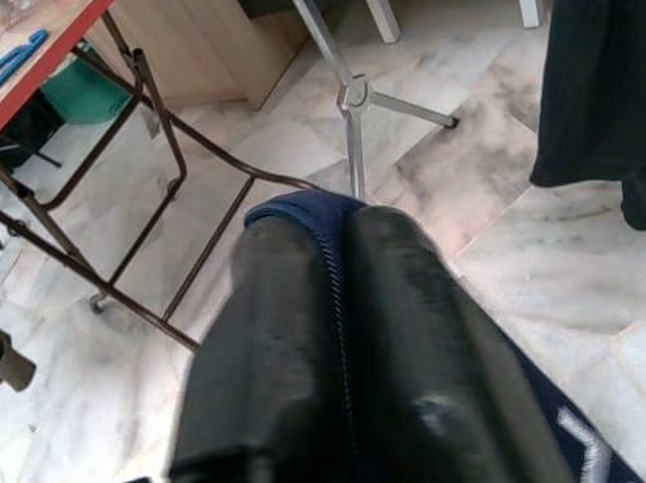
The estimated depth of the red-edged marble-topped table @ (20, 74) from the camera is 24.8 inches.
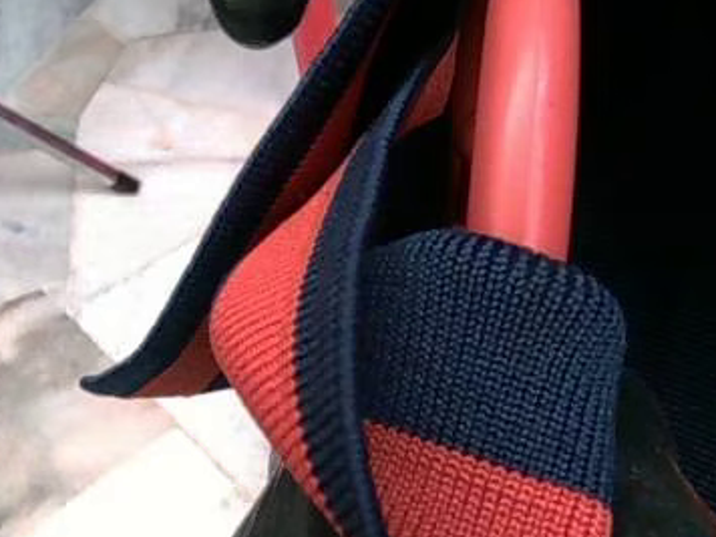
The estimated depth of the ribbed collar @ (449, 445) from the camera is 2.3 inches.
